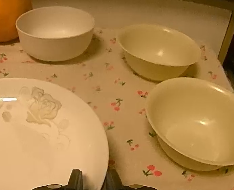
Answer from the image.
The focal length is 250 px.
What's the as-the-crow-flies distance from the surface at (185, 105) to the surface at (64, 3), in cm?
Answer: 28.0 cm.
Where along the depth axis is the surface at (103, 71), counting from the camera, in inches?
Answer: 12.7 in.
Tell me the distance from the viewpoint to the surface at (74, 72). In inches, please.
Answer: 12.3 in.
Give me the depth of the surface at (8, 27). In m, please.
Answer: 0.331 m.
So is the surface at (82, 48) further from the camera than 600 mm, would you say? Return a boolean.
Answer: False
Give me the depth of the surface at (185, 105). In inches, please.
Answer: 10.2 in.
